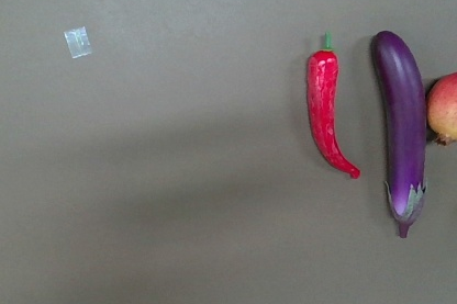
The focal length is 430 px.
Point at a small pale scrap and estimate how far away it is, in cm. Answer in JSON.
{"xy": [77, 37], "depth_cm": 47.6}
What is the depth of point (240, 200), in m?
0.526
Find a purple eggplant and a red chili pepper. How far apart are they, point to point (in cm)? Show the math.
Purple eggplant: pixel (393, 62), depth ~ 45.6 cm
Red chili pepper: pixel (323, 65), depth ~ 46.0 cm
Offset in the image plane ~ 7.5 cm
Depth offset = 46.0 - 45.6 = 0.4 cm
Straight-line distance = sqrt(offset in the image plane**2 + depth offset**2) = sqrt(7.5**2 + 0.4**2) = 7.5 cm
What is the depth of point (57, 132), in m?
0.502
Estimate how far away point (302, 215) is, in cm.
53.3
